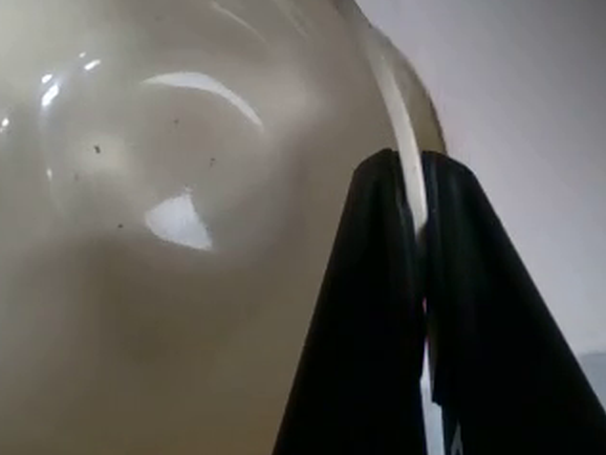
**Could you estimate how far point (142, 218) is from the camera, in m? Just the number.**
0.185

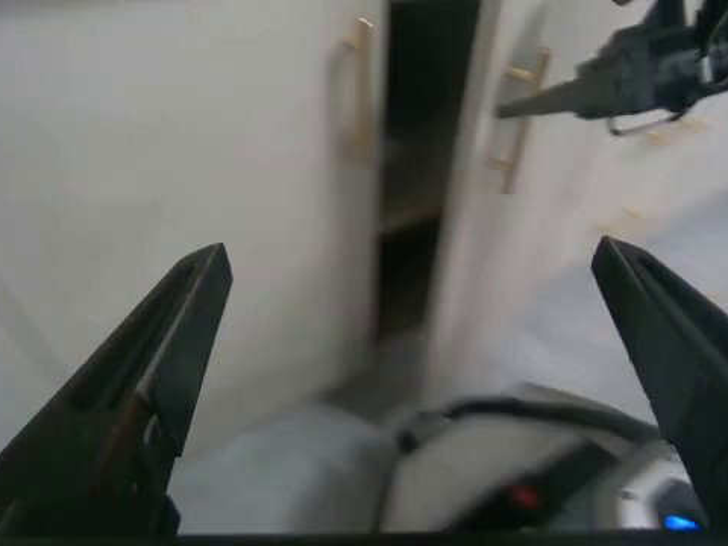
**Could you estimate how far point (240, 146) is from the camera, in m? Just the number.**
0.568

